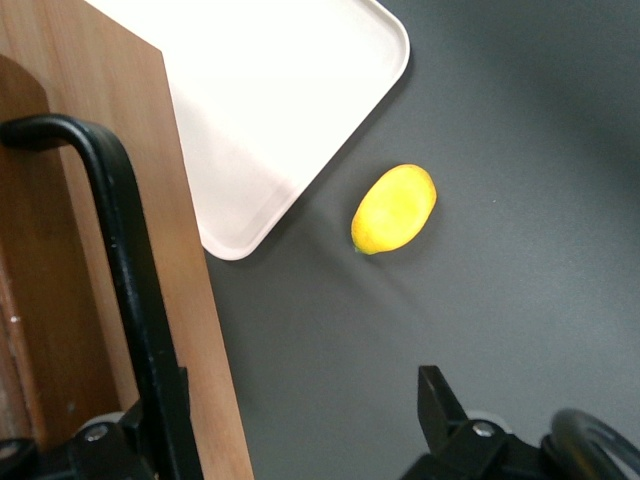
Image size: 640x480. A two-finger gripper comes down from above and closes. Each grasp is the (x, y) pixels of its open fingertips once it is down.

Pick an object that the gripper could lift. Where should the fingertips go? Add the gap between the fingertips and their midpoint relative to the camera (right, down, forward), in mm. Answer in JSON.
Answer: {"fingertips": [[354, 192], [430, 232]], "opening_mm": 75, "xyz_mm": [60, -25, 340]}

